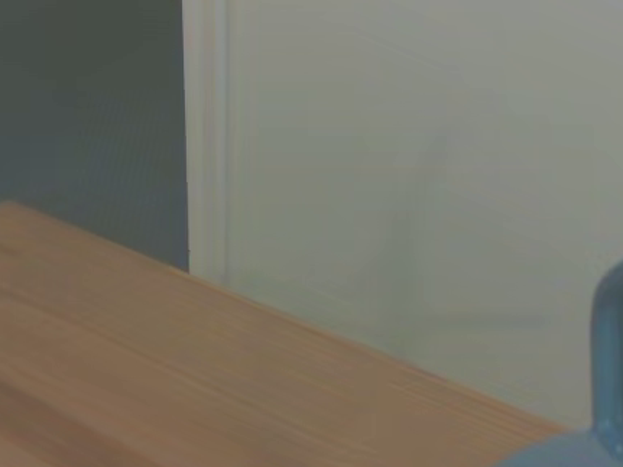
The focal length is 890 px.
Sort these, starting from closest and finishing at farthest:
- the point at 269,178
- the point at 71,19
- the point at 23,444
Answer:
1. the point at 23,444
2. the point at 269,178
3. the point at 71,19

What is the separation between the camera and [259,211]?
0.929 metres

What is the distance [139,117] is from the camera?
2.240 m

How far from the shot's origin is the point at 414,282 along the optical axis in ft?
2.813

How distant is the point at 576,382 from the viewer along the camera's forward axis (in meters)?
0.807

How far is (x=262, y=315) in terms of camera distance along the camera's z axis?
500 mm

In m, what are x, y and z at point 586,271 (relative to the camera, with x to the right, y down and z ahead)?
(0.226, 0.032, 0.754)

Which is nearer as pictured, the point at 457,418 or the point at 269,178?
the point at 457,418

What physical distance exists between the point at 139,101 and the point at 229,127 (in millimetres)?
1472

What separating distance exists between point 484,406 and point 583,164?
1.076ft

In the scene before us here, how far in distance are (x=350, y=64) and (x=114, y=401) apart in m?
0.449

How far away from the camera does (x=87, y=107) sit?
2260mm

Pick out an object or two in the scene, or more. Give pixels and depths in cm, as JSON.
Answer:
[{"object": "table", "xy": [61, 441], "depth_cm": 40.8}]

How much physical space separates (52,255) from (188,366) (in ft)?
0.443

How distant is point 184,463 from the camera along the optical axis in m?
0.402

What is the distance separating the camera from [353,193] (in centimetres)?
85.1

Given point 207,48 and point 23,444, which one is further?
point 207,48

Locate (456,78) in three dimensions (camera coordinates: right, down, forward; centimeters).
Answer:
(11.8, -12.7, 74.5)
